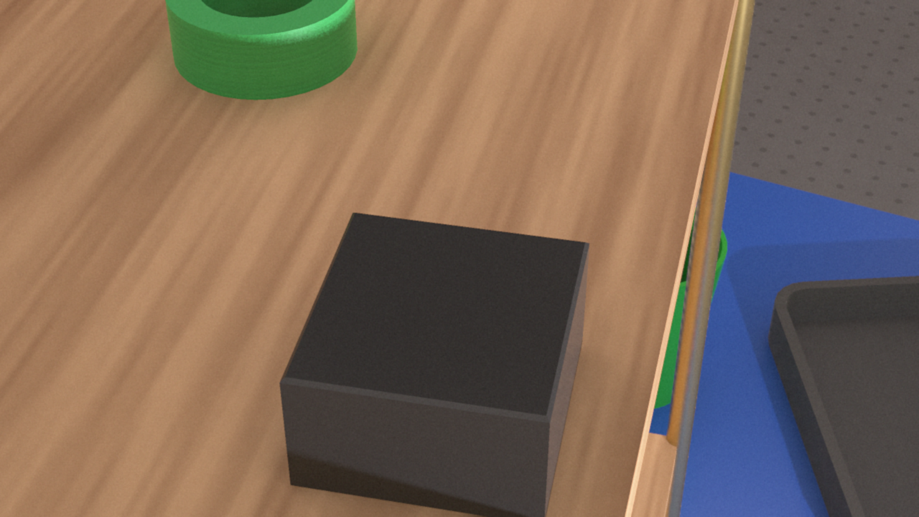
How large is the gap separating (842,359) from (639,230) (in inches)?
25.26

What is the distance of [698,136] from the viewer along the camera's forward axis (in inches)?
14.20

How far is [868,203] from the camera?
90.34 inches

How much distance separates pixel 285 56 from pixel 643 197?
3.81 inches

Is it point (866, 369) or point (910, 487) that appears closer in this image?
point (910, 487)

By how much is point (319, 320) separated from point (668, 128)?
0.131 metres

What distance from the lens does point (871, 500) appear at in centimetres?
84.5

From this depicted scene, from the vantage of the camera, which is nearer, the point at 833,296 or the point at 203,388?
the point at 203,388

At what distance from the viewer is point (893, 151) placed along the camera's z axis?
2.402 meters

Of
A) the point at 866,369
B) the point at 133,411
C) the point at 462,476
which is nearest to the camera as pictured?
the point at 462,476

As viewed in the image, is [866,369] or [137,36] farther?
[866,369]

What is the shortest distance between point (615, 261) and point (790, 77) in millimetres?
2339

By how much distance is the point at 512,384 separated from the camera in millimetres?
254

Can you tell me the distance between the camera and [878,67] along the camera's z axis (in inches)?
102.39

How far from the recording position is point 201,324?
307 mm

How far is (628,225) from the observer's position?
0.333m

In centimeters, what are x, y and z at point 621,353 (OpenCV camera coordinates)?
(3.3, 1.9, 30.1)

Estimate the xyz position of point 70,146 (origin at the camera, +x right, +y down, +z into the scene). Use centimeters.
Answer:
(-9.5, -2.7, 35.7)

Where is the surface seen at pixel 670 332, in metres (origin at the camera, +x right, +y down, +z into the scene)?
(0.123, 0.043, 0.855)

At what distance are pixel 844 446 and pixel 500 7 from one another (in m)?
0.548

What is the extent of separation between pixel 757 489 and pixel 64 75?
1.896 feet

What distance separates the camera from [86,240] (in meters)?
0.329

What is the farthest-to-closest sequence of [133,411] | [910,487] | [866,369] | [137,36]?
[866,369]
[910,487]
[137,36]
[133,411]
